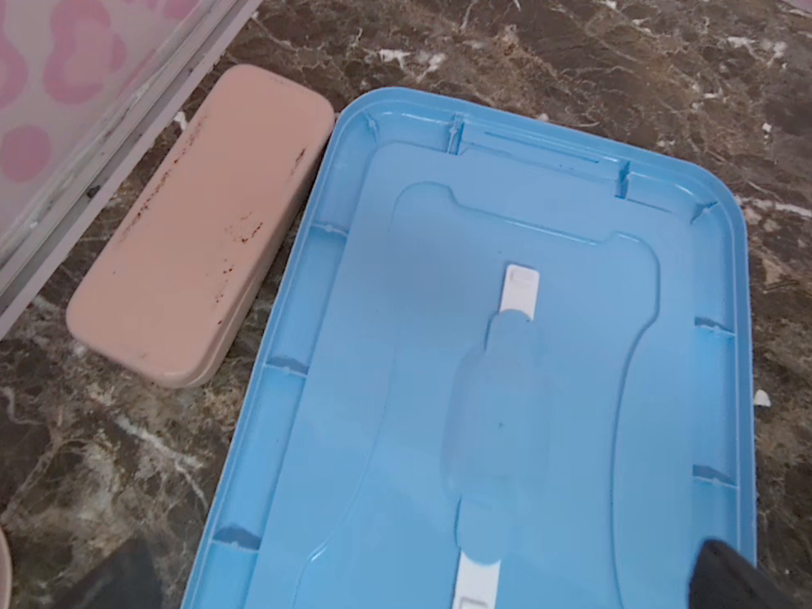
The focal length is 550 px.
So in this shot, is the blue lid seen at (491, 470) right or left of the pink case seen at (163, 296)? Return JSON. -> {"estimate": "right"}
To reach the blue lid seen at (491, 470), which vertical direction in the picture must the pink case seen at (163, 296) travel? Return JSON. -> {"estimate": "down"}
